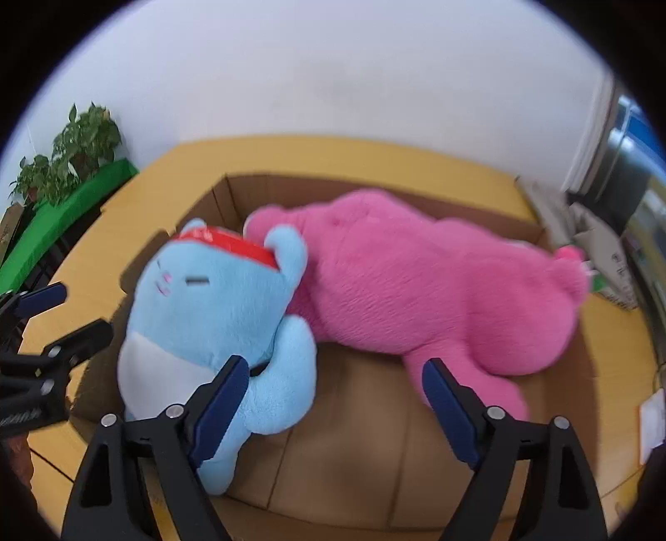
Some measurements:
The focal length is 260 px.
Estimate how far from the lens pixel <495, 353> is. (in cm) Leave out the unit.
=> 18.4
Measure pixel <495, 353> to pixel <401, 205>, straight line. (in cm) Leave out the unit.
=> 15.3
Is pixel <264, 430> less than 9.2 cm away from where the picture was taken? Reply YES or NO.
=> NO.
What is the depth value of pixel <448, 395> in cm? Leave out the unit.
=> 8.1
